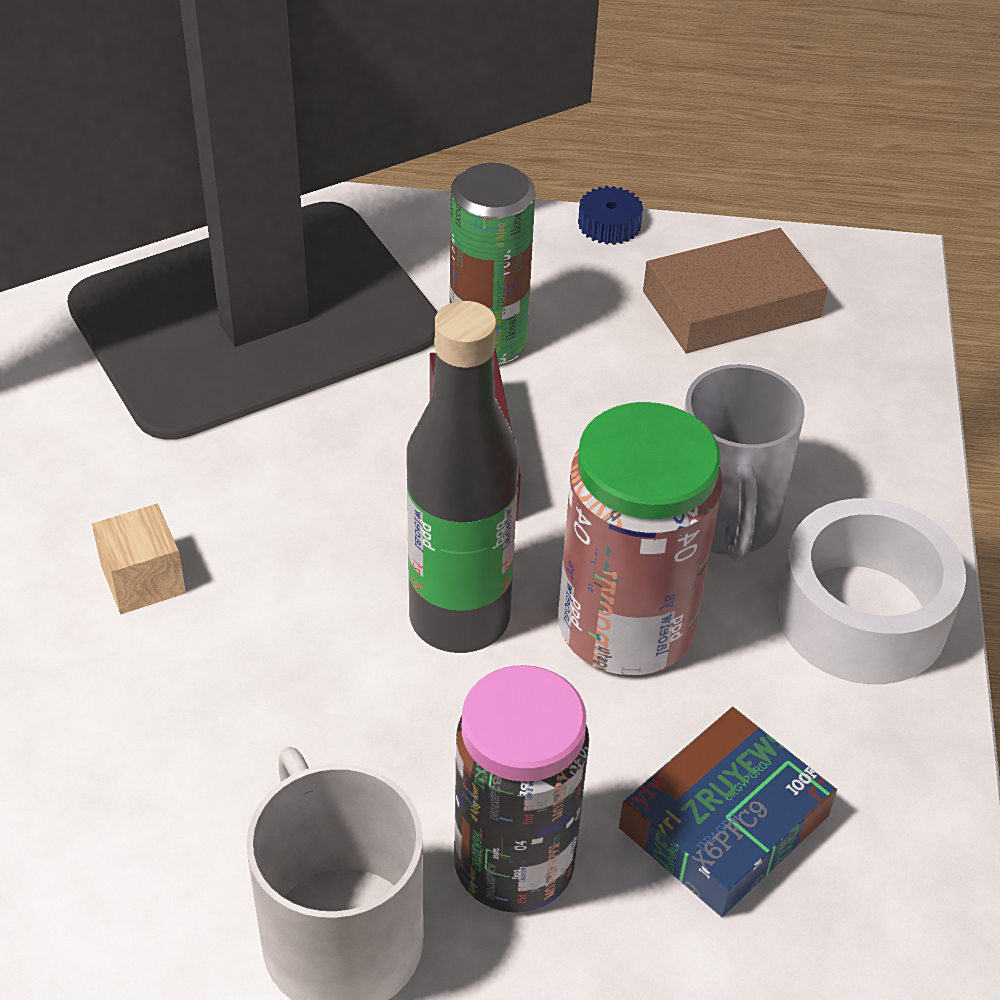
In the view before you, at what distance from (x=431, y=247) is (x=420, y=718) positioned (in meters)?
0.409

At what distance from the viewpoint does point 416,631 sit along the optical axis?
100.7 centimetres

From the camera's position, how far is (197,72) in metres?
1.002

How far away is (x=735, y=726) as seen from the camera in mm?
937

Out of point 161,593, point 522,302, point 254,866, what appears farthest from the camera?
point 522,302

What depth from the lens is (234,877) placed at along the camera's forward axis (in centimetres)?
89.9

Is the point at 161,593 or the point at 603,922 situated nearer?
the point at 603,922

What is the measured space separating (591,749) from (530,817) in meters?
0.148

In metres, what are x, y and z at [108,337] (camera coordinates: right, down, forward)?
(-0.262, -0.109, 1.155)

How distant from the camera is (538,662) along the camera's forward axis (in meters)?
0.997

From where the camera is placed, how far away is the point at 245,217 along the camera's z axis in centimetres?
108.1

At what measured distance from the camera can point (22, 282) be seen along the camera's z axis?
1060 mm

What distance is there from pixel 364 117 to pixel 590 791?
18.14 inches

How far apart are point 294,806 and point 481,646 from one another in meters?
0.194

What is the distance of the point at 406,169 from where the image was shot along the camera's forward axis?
253.6 cm

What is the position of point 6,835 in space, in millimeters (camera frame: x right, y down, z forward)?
(-261, 177, 911)

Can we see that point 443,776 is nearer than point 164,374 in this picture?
Yes
